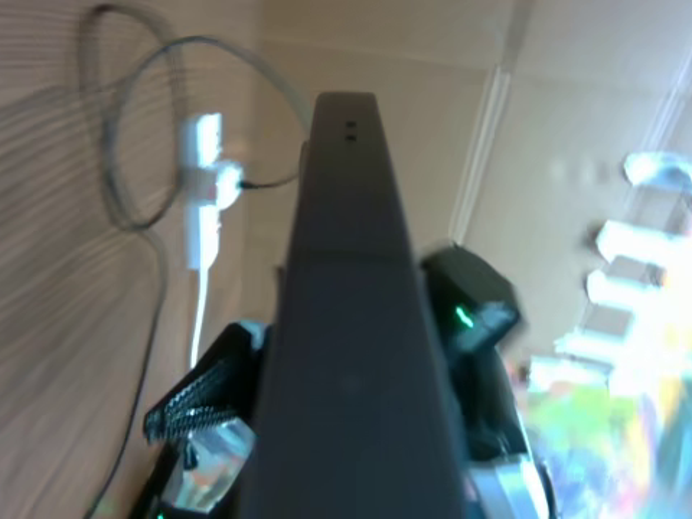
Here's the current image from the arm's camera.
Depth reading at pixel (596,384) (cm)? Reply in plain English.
It's roughly 111.5 cm from the lens.
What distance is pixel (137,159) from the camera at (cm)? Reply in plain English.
It's about 42.5 cm away.
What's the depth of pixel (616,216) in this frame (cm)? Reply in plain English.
It's roughly 94.5 cm from the lens.
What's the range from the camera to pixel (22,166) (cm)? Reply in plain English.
It's 26.8 cm away.
